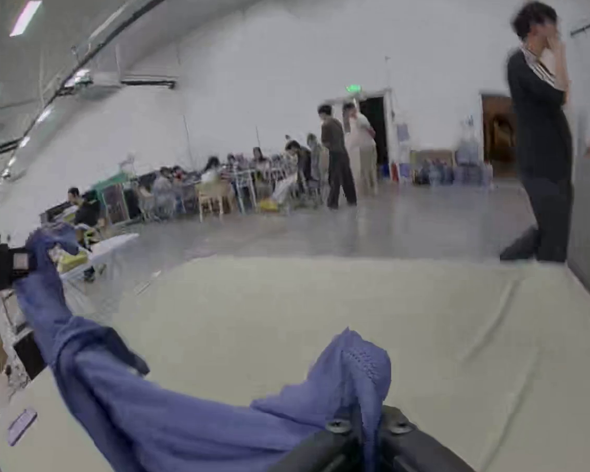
Q1. Seen from the camera, which is farther off, the point at (213,142) or the point at (249,47)?
A1. The point at (213,142).

Q2. Report the depth value at the point at (333,171). Answer in meters. No need to be exact.
A2. 4.7 m.

Q3. How far off is the point at (150,142) from whoever took this picture? Answer in meters. No need to be exact.
A3. 9.3 m.

Q4. From where this photo was taken, how far away is the point at (415,28)? Answer in meters. No need to be exact.
A4. 5.3 m.

Q5. From the camera, how far is the point at (416,104)? Answer in meters. No need to be exact.
A5. 5.9 m.

